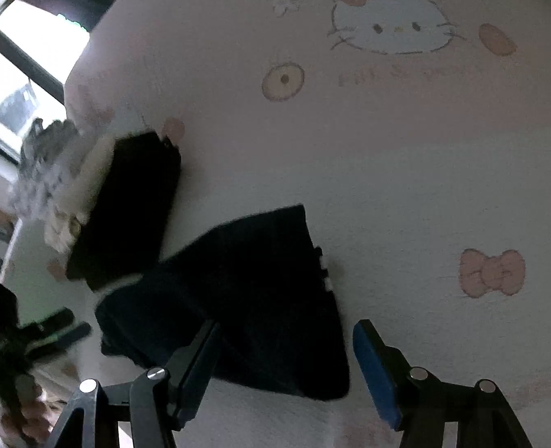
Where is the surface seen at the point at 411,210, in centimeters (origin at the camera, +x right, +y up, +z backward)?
(8.7, 1.1, -14.5)

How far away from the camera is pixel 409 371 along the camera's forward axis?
6.5cm

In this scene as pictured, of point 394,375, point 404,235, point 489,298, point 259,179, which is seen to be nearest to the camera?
point 394,375

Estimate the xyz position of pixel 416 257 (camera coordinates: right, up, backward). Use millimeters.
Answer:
(84, -18, -132)

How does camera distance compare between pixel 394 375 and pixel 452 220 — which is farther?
pixel 452 220

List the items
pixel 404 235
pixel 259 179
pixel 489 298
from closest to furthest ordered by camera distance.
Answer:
pixel 489 298, pixel 404 235, pixel 259 179

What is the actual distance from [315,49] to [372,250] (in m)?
0.28

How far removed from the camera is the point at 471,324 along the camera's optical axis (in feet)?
0.32

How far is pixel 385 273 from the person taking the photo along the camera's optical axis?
0.14 m

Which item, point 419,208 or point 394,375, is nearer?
point 394,375

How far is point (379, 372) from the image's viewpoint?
0.234ft

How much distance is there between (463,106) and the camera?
0.15m

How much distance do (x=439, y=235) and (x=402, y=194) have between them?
0.04 meters

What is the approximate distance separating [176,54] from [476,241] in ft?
1.65

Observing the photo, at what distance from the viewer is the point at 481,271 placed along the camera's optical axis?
0.350 feet

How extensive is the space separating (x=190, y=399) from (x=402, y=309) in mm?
117

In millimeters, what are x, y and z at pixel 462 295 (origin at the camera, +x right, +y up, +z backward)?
(104, -36, -108)

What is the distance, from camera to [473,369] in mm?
85

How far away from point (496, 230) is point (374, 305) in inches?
3.64

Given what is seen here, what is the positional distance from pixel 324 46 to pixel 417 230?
272 millimetres

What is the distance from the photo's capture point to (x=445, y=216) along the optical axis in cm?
13.1

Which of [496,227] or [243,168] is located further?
[243,168]

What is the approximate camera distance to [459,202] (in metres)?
0.13
